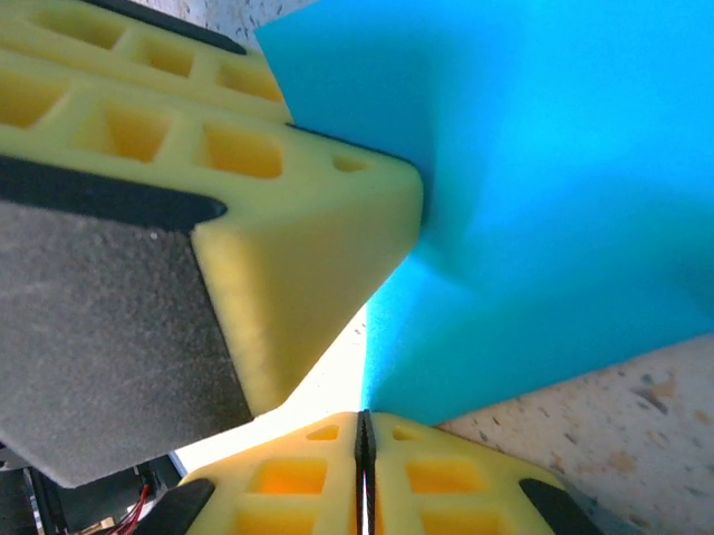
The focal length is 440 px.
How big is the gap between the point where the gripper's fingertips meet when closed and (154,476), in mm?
298

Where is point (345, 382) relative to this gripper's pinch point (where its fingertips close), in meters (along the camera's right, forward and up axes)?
(-0.005, 0.012, 0.008)

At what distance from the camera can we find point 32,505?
296mm

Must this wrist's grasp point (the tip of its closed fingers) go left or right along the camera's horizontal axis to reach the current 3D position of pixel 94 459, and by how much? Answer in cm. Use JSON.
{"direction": "left", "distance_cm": 3.7}

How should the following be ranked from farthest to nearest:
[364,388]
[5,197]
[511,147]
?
[364,388] > [511,147] > [5,197]

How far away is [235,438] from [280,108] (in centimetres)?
15.8

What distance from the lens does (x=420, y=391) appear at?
82 millimetres

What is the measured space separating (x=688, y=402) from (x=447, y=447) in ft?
0.117

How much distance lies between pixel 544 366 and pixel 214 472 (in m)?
0.051

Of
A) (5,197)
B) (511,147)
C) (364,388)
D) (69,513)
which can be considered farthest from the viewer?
(69,513)

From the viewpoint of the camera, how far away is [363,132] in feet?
0.206

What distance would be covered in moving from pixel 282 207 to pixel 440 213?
3.1cm

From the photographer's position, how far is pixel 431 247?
0.071m

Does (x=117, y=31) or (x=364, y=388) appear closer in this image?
(x=117, y=31)

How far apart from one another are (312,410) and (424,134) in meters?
0.087

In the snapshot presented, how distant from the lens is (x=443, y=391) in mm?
78

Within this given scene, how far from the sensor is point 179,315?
4.3 cm

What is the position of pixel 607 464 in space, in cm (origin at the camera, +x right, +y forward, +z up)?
(3.4, 5.9, -2.6)

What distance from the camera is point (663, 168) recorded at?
0.044 meters

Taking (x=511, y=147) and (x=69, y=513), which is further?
(x=69, y=513)

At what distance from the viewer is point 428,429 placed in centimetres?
8.0

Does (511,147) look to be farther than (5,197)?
Yes

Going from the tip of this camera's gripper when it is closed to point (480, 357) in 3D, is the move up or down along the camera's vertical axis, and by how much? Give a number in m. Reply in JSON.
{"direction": "up", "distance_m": 0.021}

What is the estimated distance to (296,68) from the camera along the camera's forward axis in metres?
0.059

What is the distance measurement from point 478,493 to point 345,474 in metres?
0.019

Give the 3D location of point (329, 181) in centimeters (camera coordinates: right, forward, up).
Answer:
(-0.3, 5.2, 1.1)

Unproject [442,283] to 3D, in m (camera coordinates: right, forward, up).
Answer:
(0.014, 0.071, -0.002)
